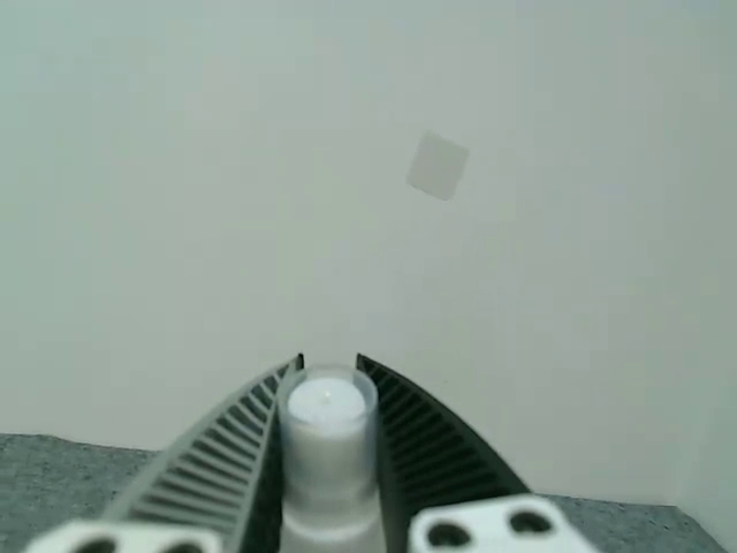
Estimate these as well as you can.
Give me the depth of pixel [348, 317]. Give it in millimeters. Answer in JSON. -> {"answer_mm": 522}
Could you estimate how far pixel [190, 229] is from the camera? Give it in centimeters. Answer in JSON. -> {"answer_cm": 46.6}
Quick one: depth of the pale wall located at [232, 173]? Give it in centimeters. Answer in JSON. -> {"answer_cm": 46.7}
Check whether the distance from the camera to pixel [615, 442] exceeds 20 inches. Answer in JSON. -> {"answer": true}
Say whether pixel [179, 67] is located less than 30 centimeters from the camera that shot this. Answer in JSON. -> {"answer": false}
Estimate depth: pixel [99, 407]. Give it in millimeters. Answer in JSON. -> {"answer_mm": 480}
